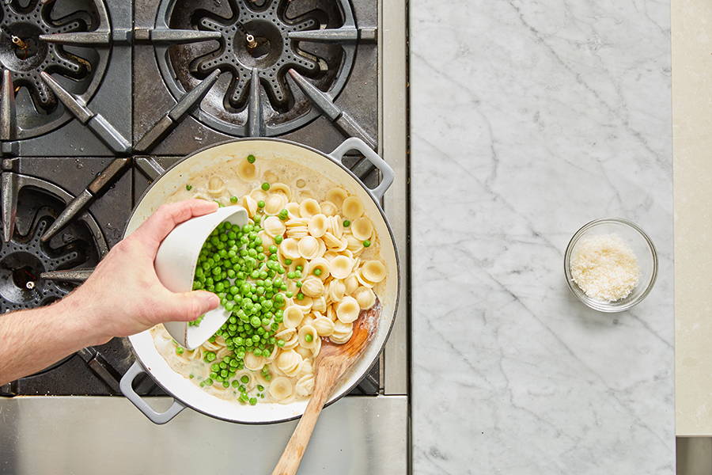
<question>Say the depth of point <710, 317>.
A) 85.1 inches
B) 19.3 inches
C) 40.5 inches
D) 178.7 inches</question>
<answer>C) 40.5 inches</answer>
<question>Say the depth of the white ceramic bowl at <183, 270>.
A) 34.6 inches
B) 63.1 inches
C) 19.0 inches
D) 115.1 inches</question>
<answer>A) 34.6 inches</answer>
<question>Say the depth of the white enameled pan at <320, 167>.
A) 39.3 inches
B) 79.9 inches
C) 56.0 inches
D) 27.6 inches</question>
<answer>A) 39.3 inches</answer>
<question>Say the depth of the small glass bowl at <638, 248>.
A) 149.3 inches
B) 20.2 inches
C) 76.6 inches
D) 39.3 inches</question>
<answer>D) 39.3 inches</answer>
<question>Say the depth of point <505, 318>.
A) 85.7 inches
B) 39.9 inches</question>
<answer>B) 39.9 inches</answer>
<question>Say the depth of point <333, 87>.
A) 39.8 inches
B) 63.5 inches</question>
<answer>A) 39.8 inches</answer>
